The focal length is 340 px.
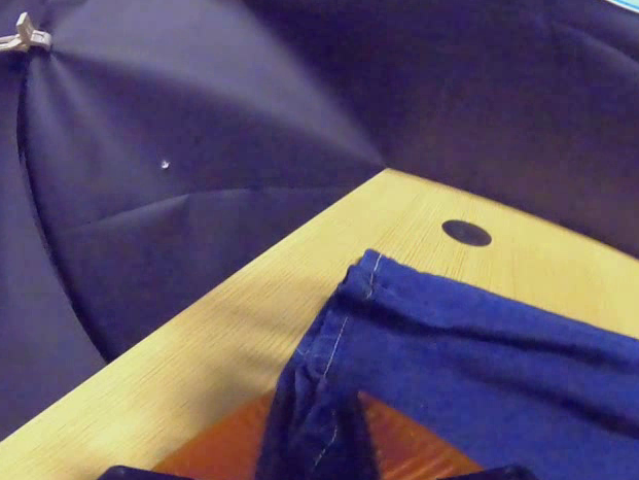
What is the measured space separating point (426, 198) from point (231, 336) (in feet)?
0.941

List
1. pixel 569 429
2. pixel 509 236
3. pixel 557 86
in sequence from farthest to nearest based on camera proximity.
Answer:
pixel 509 236
pixel 557 86
pixel 569 429

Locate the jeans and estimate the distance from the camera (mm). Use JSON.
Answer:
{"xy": [487, 376], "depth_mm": 156}

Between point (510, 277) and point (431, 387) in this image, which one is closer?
point (431, 387)

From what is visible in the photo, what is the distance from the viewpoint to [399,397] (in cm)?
14.7

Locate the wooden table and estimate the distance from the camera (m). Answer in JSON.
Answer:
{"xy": [157, 376], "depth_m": 0.157}

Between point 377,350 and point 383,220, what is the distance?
17.9 cm

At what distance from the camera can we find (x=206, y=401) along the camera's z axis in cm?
14.7

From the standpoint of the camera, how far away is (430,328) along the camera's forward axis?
18.7 cm

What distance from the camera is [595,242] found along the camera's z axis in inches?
12.33

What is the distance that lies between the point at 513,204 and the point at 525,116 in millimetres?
128

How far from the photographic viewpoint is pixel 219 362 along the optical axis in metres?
0.171

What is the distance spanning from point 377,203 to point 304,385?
256 mm

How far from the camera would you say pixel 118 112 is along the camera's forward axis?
0.981 feet

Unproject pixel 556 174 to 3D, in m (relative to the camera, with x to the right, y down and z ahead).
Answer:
(0.259, -0.086, 0.288)

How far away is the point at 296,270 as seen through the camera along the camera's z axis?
0.823ft

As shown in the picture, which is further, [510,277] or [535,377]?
[510,277]

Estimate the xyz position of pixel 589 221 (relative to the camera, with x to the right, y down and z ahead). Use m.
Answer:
(0.325, -0.031, 0.299)

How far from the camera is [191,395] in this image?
14.9 centimetres
